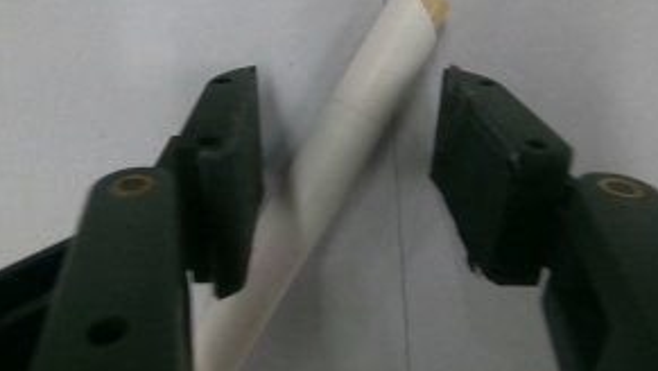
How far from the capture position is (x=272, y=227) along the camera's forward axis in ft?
0.333

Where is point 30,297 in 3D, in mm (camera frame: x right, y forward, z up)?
(-39, 64, -15)

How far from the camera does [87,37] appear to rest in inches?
4.04

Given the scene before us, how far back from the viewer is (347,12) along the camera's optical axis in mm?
104

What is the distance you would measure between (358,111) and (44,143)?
0.069 metres

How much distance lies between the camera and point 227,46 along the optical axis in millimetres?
104

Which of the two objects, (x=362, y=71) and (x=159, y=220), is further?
(x=362, y=71)

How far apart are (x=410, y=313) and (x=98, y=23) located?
94 millimetres

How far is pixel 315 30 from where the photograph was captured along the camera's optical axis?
10.4cm

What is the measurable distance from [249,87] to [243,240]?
0.100 feet

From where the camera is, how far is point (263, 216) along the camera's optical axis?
0.341 feet

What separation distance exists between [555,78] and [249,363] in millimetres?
94

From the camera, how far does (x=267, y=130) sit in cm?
10.7

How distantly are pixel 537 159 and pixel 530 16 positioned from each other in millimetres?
53

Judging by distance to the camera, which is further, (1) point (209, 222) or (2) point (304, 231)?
(2) point (304, 231)

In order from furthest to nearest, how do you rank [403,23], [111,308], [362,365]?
[362,365] > [403,23] > [111,308]

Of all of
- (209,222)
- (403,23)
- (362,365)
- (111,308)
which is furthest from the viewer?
(362,365)

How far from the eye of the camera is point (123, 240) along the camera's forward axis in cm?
6.0

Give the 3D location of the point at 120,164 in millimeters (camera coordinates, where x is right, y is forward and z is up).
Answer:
(-46, 107, 5)

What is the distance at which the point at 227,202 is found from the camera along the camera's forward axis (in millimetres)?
71

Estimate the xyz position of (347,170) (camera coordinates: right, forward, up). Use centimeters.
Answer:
(0.4, 10.0, 0.3)

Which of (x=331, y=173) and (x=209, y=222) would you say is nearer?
(x=209, y=222)

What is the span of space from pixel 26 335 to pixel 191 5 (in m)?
0.071
